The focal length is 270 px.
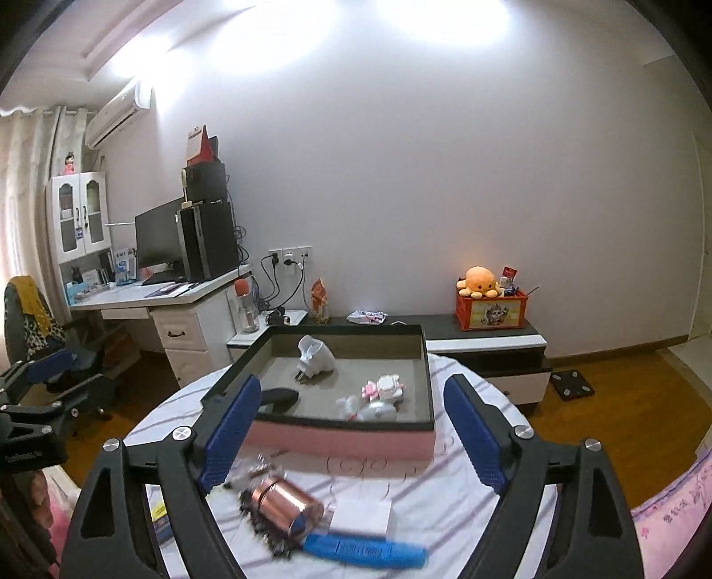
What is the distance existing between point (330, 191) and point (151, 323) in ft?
5.705

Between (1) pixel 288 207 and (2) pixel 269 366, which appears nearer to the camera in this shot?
(2) pixel 269 366

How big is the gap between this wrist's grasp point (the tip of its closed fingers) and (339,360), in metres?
0.339

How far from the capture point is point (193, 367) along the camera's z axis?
1.094m

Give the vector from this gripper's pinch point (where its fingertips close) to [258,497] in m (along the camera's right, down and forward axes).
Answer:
(-0.082, 0.131, 0.059)

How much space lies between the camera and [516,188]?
108.4 centimetres

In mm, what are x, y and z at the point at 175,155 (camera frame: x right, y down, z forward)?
(-1098, -939, 1278)

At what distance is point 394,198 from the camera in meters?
1.215

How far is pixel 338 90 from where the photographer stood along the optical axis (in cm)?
105.2

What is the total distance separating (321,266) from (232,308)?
0.497 meters

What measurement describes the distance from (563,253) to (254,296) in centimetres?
171.9

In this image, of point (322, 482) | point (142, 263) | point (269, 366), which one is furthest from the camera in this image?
point (142, 263)

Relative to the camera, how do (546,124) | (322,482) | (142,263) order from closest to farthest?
1. (322,482)
2. (546,124)
3. (142,263)

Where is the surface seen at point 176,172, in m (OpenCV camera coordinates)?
(-1.082, -0.826, 1.316)

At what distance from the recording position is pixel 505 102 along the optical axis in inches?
36.56

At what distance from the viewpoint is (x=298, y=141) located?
1178 mm

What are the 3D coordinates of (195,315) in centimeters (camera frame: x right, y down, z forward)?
(-62.8, 4.2, 98.6)

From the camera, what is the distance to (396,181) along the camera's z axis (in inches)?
46.63

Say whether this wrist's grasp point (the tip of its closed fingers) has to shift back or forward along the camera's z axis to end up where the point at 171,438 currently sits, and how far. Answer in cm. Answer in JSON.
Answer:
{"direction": "back", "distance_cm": 6.6}

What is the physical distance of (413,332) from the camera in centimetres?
44.7

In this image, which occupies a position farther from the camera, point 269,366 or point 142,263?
point 142,263

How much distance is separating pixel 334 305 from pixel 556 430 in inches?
51.62

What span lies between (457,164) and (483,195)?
0.645ft

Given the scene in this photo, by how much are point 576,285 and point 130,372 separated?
128.13 inches

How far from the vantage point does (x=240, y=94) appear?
3.629 feet

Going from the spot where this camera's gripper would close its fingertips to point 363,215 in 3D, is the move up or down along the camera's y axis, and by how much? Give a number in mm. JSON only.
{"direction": "up", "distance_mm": 463}

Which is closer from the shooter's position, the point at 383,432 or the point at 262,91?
the point at 383,432
